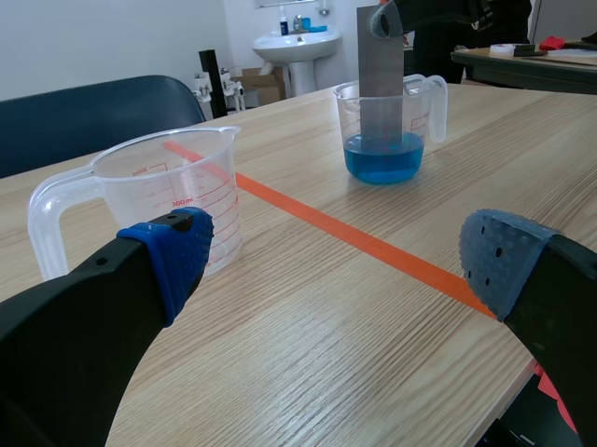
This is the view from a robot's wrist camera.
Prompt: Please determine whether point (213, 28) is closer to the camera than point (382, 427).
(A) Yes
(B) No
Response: B

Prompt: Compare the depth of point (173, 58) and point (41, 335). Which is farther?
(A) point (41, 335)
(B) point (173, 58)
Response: B

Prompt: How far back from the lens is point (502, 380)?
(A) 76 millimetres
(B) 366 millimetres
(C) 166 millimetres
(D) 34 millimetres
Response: C

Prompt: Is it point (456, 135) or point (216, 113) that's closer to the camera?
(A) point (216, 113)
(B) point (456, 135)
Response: B

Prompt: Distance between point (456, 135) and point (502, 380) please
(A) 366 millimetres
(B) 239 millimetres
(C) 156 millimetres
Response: A

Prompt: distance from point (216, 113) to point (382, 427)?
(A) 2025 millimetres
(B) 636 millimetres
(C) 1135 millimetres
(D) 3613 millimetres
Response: A

